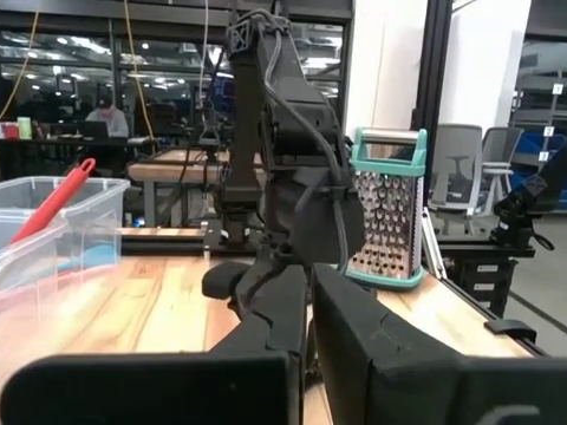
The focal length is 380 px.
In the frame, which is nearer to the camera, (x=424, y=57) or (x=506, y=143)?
(x=424, y=57)

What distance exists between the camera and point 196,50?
454.2 centimetres

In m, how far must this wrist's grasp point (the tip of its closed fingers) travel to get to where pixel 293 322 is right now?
0.040

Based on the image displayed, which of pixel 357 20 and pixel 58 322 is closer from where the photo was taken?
pixel 58 322

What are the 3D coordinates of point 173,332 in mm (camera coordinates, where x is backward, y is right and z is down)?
(-483, -141, 153)

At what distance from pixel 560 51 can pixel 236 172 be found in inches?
207.01

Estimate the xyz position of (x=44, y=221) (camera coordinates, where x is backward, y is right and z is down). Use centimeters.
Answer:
(-40.1, -25.6, 0.9)

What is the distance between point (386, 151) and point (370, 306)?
0.576 meters

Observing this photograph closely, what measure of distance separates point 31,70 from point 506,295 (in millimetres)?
5116

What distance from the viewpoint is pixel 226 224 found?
75.4 cm

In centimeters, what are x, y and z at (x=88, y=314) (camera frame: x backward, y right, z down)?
(-51.4, -26.7, 13.9)

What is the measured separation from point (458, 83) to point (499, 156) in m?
0.822

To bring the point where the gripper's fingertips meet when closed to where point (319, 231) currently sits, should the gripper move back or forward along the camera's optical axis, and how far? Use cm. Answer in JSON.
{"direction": "forward", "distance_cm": 24.3}

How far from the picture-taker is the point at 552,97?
14.546 feet

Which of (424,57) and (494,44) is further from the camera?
(494,44)

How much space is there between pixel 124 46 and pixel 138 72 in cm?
33.6

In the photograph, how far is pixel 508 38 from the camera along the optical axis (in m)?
3.659

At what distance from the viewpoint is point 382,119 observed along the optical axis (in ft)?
14.960

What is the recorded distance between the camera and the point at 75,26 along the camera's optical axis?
4.309 m

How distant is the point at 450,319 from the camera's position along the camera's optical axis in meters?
0.545

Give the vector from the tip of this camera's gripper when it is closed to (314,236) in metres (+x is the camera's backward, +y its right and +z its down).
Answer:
(-0.242, 0.020, 0.002)

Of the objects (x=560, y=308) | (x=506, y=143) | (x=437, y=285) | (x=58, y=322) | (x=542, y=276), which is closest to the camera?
(x=58, y=322)

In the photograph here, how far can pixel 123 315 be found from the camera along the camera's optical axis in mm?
516

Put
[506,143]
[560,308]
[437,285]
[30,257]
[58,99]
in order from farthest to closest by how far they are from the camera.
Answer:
[58,99] → [506,143] → [560,308] → [437,285] → [30,257]

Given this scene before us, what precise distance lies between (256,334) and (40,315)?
44.7 centimetres

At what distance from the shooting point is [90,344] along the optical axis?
44.8 cm

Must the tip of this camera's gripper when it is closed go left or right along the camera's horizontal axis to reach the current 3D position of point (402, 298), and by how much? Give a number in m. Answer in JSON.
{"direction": "right", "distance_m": 0.180}
